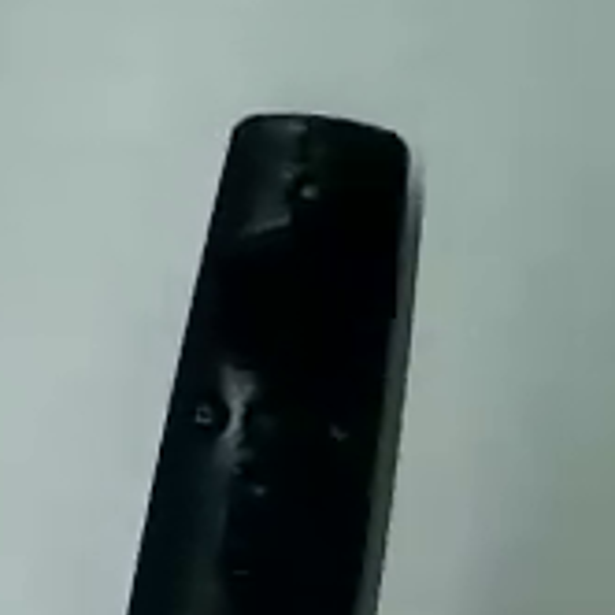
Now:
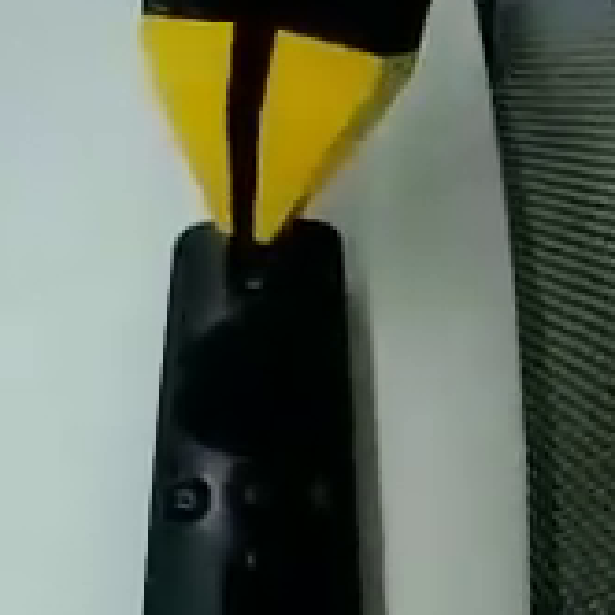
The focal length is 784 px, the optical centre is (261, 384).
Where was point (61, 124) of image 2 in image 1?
out of view
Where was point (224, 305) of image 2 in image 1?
moved
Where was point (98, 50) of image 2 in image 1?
out of view
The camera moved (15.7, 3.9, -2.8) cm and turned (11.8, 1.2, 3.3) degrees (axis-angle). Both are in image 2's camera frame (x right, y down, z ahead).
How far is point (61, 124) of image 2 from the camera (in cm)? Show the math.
In image 1: out of view, so can't triangulate
Depth ≈ 21.3 cm
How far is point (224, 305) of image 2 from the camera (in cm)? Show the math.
In image 1: it moved, so can't triangulate
Depth ≈ 15.8 cm
